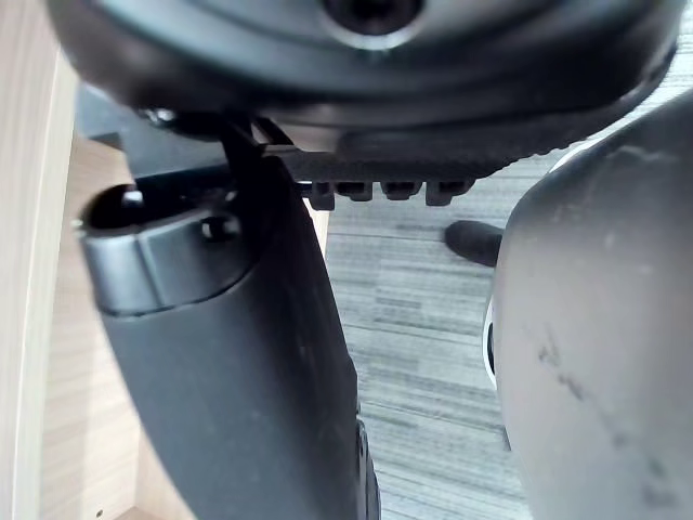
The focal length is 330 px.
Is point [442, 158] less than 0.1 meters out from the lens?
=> Yes
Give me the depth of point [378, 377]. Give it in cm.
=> 59.1 centimeters
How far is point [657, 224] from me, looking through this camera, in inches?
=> 2.5 inches
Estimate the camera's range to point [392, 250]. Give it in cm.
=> 57.9 centimeters
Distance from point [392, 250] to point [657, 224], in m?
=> 0.517 meters
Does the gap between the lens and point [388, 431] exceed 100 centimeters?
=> No
